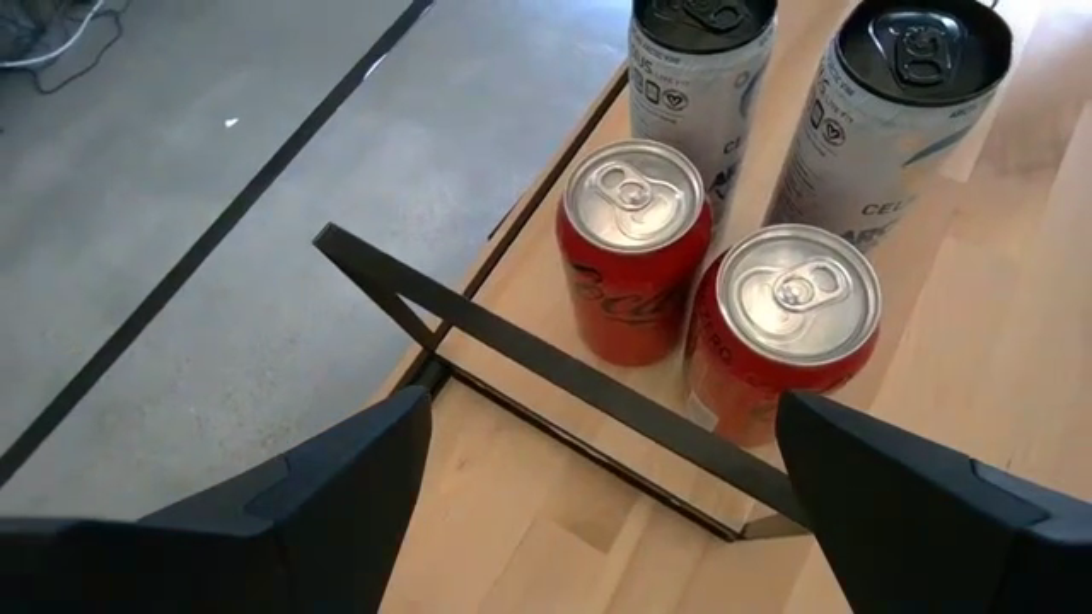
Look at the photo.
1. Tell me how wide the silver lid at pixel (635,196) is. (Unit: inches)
2.1
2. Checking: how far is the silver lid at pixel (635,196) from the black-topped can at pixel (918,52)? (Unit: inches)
4.2
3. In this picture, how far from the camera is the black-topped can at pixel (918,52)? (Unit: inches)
7.3
